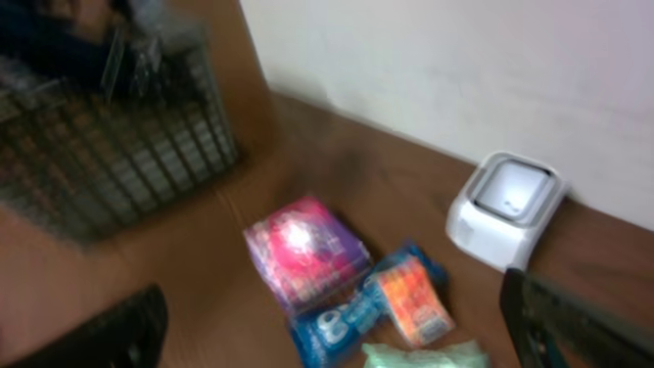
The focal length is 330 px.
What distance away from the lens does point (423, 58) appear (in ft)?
1.71

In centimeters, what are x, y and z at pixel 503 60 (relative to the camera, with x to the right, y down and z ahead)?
(23.1, -15.7, 42.4)

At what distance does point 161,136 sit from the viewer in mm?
552

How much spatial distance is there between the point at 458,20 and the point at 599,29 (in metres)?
0.16

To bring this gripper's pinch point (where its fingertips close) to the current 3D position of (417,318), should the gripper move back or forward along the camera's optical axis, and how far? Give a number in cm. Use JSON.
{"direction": "forward", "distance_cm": 24.7}

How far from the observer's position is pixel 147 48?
0.32m

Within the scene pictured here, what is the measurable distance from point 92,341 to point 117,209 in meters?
0.59

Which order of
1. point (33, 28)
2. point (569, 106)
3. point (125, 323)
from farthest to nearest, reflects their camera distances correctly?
point (569, 106)
point (33, 28)
point (125, 323)

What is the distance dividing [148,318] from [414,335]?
1.033ft

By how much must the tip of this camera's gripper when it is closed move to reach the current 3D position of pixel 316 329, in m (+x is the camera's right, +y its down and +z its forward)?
(-0.008, 0.128, 0.272)

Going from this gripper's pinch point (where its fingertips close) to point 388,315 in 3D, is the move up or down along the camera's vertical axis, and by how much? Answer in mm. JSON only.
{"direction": "down", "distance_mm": 113}

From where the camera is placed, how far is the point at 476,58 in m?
0.45

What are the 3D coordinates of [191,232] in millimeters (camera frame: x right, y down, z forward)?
(-235, 89, 588)

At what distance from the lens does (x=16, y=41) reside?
27.2cm

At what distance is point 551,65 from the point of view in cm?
38.3

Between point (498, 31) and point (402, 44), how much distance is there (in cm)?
16.2

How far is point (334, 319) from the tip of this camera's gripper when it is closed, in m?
0.30

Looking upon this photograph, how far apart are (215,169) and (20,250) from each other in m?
0.43

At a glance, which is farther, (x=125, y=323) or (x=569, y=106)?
(x=569, y=106)

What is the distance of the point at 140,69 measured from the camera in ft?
1.04

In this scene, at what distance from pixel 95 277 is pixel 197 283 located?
20.8 centimetres

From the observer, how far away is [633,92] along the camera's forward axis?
0.34 metres

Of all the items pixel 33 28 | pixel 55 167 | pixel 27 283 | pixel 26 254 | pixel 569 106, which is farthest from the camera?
pixel 26 254

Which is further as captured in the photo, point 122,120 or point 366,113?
point 366,113

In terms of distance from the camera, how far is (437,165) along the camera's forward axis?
1.879 ft

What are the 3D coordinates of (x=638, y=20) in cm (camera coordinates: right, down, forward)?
(29.2, -15.0, 30.7)
